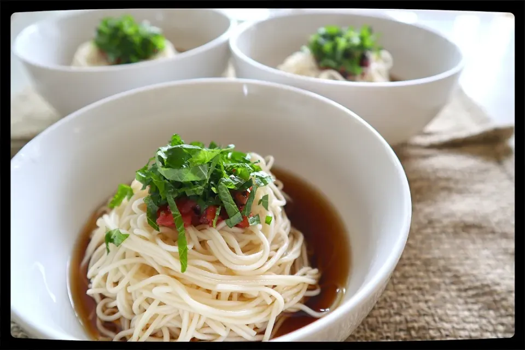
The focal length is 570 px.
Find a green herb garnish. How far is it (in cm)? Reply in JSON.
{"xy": [199, 183], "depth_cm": 21.4}
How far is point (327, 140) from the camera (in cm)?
25.0
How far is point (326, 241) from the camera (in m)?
0.251
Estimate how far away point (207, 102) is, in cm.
26.2
